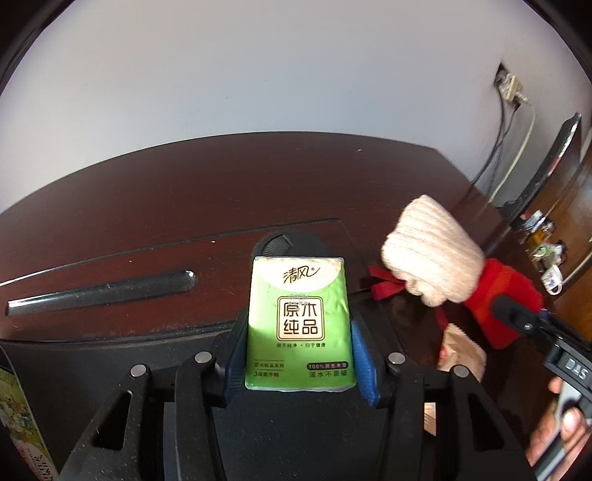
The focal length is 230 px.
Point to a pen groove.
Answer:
(100,292)

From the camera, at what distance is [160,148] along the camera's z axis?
0.258m

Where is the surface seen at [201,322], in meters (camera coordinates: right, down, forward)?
(-0.061, 0.044, 0.133)

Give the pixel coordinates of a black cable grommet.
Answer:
[292,242]

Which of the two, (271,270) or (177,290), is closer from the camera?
(271,270)

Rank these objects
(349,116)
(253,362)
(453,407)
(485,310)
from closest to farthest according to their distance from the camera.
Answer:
(453,407) < (253,362) < (485,310) < (349,116)

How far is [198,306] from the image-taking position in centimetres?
13.9

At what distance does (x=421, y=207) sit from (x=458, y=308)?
9.7 cm

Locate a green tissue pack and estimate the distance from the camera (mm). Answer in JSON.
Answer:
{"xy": [300, 326], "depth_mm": 97}

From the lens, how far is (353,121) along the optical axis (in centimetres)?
32.1

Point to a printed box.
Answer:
(20,418)

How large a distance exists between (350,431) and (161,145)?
0.384 meters

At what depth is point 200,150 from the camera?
0.256 m

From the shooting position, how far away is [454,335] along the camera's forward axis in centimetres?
12.6

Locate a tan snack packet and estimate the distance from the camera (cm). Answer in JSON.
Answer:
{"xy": [461, 350], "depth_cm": 11.5}

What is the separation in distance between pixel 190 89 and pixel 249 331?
0.961ft

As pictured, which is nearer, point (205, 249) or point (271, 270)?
point (271, 270)

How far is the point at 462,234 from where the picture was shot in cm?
13.5

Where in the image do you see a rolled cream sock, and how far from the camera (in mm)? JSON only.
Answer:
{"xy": [431, 255], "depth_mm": 133}

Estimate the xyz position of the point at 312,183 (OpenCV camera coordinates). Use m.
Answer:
(0.016, -0.076, 0.237)

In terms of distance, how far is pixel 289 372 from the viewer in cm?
8.7

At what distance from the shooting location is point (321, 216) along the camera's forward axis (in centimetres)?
20.6

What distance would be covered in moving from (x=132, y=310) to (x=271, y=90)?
0.299 m
